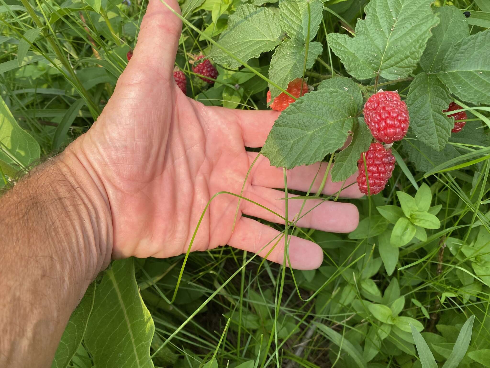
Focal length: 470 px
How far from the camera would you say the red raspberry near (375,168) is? 11.6 inches
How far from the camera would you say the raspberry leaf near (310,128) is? 11.3 inches
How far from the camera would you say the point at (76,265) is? 12.6 inches
